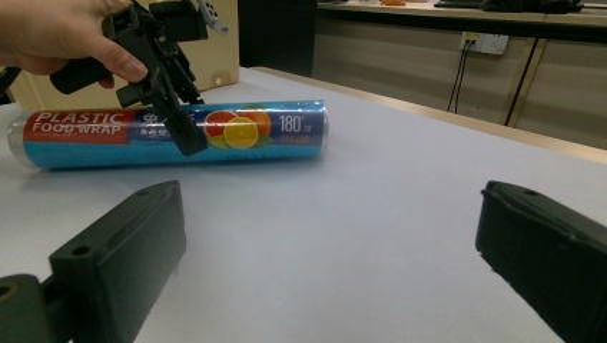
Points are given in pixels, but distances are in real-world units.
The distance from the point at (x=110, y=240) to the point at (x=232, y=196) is 22 centimeters.
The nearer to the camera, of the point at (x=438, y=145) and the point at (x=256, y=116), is the point at (x=256, y=116).
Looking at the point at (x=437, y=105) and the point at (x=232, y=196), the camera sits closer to the point at (x=232, y=196).
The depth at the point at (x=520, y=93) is 131 centimeters.
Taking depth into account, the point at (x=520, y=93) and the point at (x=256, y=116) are 143 centimeters apart.
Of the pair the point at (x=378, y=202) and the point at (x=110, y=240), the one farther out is the point at (x=378, y=202).
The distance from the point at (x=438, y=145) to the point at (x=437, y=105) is 132 centimeters.
